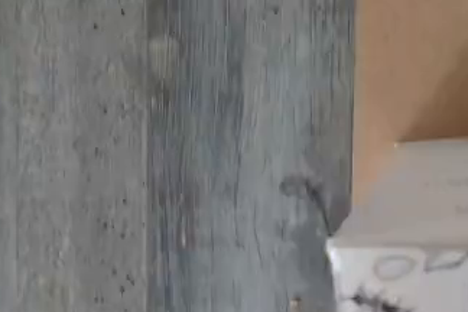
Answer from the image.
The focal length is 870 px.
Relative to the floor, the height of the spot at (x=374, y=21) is 7 centimeters.
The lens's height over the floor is 36 centimeters.
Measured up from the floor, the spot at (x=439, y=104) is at 7 centimeters.
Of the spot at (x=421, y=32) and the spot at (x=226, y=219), the spot at (x=226, y=219) is lower.
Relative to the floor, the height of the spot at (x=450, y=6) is 7 centimeters.
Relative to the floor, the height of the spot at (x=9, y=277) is 0 centimeters.
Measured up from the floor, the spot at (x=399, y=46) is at 7 centimeters.
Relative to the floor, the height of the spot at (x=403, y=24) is 7 centimeters.
